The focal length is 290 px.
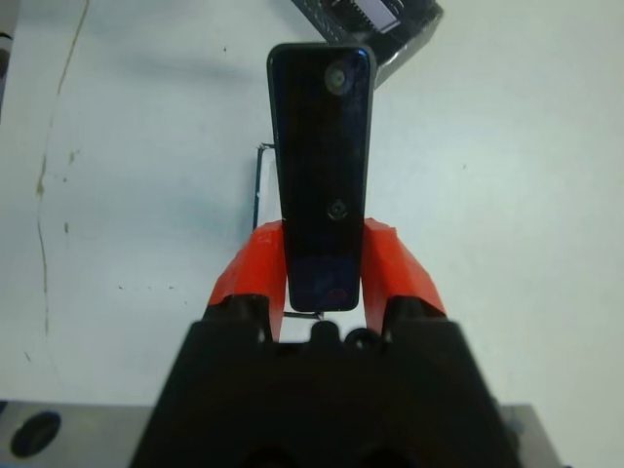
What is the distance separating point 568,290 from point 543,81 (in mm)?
142

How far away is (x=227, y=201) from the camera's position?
19.9cm

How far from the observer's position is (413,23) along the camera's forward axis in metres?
0.167

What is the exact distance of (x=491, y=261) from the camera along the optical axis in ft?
0.647

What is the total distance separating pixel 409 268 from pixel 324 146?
0.160 feet

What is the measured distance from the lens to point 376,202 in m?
0.197

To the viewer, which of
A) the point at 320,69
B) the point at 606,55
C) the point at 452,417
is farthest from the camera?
the point at 606,55

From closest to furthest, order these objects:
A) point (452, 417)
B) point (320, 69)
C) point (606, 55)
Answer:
1. point (452, 417)
2. point (320, 69)
3. point (606, 55)

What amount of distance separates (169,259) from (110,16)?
17.3 centimetres

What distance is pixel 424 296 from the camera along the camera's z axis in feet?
0.248

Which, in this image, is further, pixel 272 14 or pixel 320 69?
pixel 272 14

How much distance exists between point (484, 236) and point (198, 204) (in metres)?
0.195

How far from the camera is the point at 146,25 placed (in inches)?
7.65

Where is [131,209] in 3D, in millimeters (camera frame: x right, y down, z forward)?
(-131, -30, 201)

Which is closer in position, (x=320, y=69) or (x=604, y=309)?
(x=320, y=69)

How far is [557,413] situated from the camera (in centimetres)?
20.1

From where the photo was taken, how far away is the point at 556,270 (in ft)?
0.645

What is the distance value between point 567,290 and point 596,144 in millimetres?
100

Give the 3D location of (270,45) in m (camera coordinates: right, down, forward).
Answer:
(-0.034, -0.138, 0.193)

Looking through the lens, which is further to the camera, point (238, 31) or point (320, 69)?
point (238, 31)

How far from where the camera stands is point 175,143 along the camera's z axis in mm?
198

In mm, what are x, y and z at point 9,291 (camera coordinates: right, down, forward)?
(-228, 28, 206)
